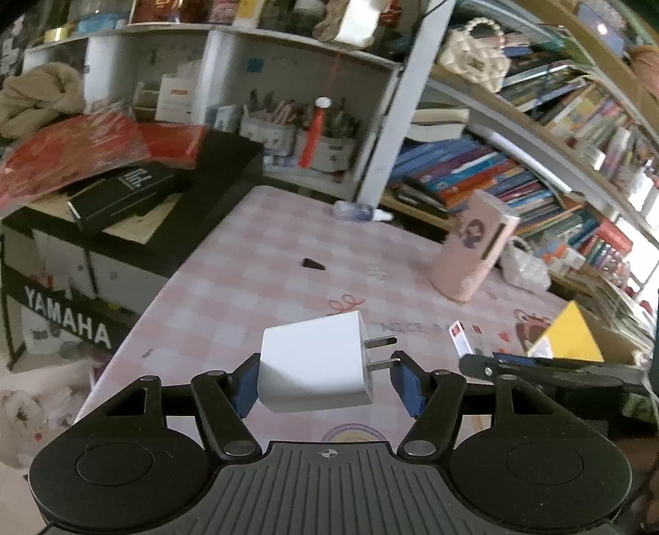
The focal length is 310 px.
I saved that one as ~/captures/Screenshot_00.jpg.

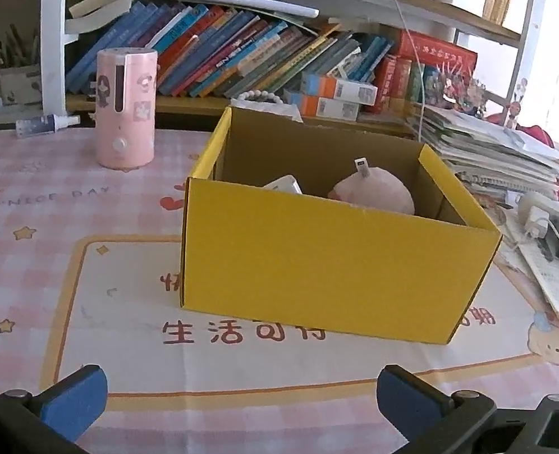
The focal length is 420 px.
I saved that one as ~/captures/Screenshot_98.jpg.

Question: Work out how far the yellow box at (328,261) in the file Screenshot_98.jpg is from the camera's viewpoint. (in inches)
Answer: 12.2 in

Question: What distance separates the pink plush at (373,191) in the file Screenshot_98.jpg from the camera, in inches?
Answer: 16.1 in

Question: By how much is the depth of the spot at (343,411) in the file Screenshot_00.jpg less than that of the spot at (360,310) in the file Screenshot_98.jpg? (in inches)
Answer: 2.8 in

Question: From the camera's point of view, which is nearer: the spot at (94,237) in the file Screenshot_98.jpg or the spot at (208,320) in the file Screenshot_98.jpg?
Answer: the spot at (208,320) in the file Screenshot_98.jpg

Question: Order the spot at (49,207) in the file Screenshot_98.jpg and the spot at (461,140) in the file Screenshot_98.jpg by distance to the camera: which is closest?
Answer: the spot at (49,207) in the file Screenshot_98.jpg

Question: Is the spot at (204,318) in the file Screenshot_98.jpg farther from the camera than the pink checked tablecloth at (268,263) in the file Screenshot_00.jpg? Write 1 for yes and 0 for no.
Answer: 0

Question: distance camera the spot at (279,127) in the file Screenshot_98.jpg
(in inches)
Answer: 18.6 in

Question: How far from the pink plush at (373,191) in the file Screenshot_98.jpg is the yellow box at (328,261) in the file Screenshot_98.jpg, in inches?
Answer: 5.1 in

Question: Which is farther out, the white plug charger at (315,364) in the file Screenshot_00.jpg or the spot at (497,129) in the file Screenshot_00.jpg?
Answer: the spot at (497,129) in the file Screenshot_00.jpg

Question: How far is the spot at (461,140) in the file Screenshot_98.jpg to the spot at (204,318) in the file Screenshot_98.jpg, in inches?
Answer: 21.0 in

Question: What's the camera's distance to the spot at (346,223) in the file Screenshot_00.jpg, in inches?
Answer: 21.6 in

